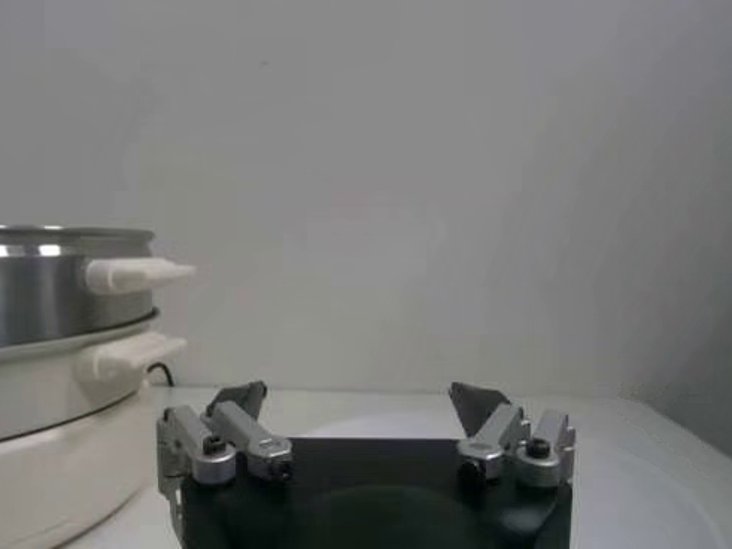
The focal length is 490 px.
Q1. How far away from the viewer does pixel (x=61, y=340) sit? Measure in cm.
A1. The camera is 30.2 cm from pixel (x=61, y=340).

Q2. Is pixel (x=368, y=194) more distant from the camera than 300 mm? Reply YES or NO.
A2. YES

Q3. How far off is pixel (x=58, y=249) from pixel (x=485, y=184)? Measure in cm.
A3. Close to 52.8 cm.

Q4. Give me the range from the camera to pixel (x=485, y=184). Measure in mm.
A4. 674 mm.

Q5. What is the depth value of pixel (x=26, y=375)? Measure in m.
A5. Approximately 0.289 m.

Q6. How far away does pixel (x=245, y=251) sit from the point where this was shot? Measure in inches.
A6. The depth is 27.5 in.

